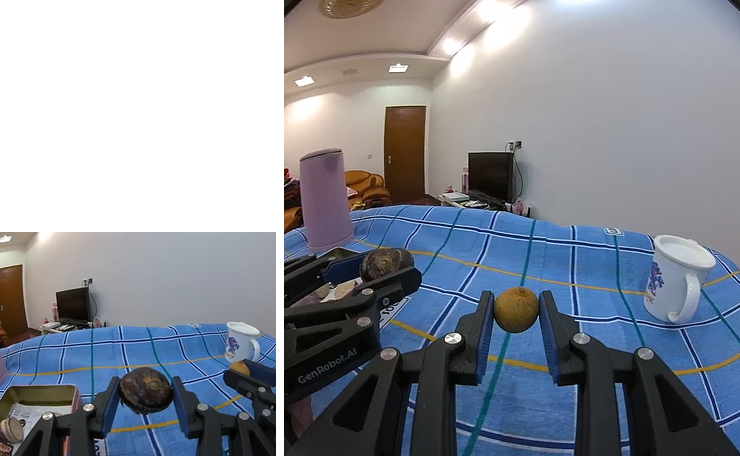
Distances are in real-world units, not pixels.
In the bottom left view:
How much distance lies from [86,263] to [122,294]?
29.14 inches

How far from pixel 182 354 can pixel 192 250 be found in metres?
1.110

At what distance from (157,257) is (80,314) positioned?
3.927 ft

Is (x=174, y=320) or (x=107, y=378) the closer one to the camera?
(x=107, y=378)

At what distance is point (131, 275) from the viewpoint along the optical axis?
4.445ft

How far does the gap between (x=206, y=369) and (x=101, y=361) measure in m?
0.239

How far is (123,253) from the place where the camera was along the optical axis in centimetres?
130.0

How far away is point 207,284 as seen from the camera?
103.6 centimetres

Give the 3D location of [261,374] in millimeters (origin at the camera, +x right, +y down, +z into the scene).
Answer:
(128, 33, 105)

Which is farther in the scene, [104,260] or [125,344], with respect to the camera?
[104,260]

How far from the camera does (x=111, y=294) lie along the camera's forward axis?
5.094 feet

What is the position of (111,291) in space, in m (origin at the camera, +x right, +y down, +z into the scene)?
(-0.312, -0.600, 1.544)

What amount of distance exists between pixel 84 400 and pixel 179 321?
1210mm

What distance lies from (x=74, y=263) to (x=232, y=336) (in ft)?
7.027

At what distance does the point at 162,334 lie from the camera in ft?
1.252

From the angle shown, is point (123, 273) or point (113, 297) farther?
point (113, 297)

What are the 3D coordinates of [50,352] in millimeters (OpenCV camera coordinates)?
(-225, 22, 316)

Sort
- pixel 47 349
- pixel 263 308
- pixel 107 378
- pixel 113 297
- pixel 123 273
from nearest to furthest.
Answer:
pixel 107 378
pixel 47 349
pixel 263 308
pixel 123 273
pixel 113 297

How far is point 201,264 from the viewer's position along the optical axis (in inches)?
39.10

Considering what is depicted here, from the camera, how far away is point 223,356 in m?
0.352

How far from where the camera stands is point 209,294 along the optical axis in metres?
1.060

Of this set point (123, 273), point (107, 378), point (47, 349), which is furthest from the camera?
point (123, 273)

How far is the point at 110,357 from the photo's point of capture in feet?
1.085
